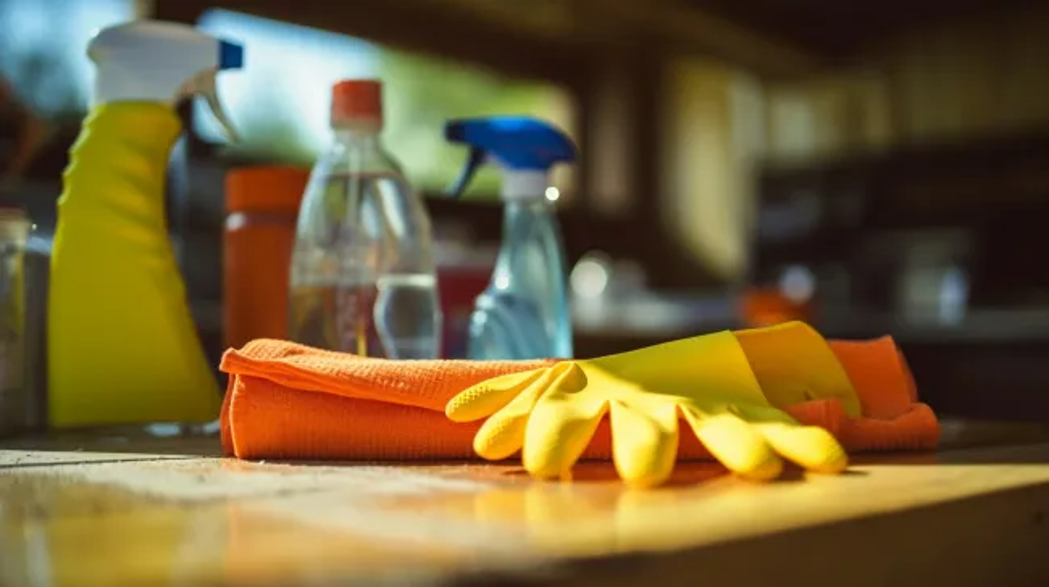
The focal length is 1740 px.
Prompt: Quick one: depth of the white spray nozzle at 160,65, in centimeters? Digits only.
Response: 119.5

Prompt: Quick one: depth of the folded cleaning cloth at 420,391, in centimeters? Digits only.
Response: 94.3

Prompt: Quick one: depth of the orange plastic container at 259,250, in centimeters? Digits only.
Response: 126.2

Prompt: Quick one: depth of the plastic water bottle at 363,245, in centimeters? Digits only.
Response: 127.3

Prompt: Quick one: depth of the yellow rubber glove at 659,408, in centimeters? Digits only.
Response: 91.5

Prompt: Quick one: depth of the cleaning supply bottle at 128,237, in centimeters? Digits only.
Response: 117.9

